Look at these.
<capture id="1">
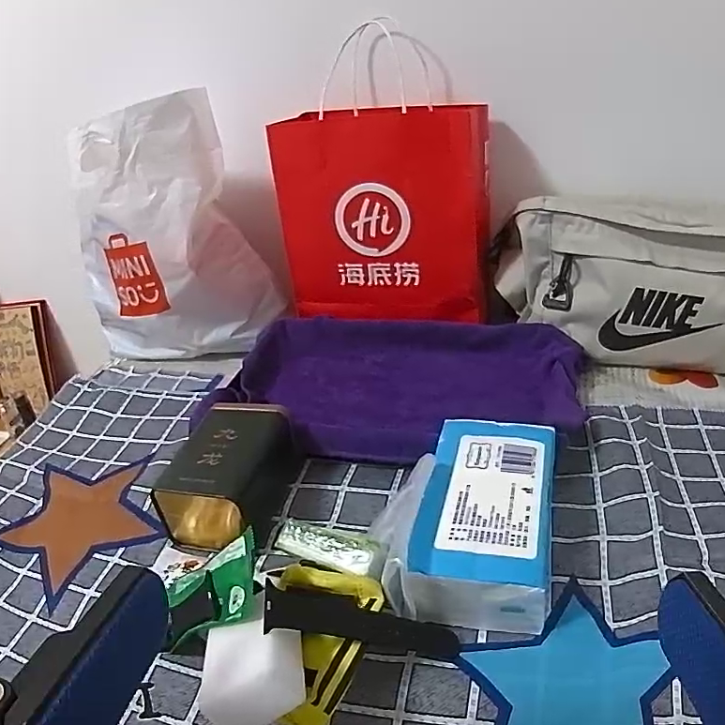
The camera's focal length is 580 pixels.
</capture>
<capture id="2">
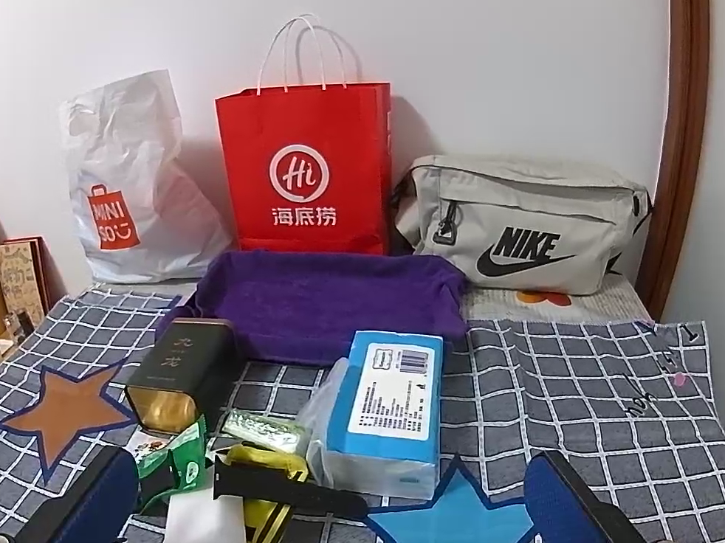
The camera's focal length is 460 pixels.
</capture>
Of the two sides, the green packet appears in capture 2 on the left.
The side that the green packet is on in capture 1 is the left.
